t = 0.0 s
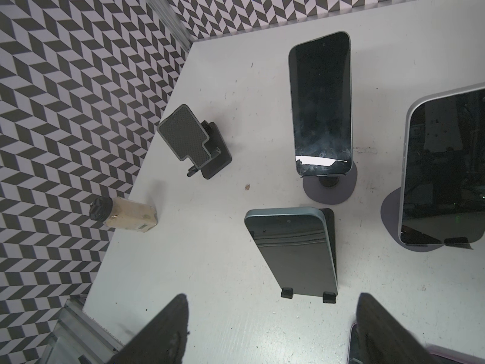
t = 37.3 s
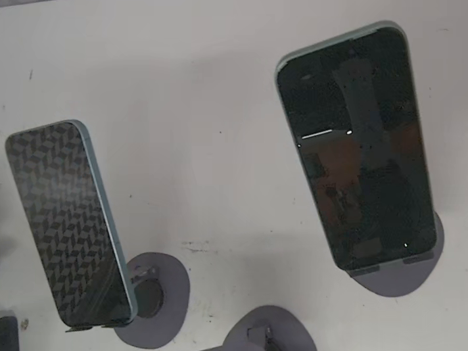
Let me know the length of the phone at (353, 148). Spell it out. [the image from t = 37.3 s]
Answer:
Fourteen centimetres
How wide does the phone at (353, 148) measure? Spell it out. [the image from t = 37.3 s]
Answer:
Seven centimetres
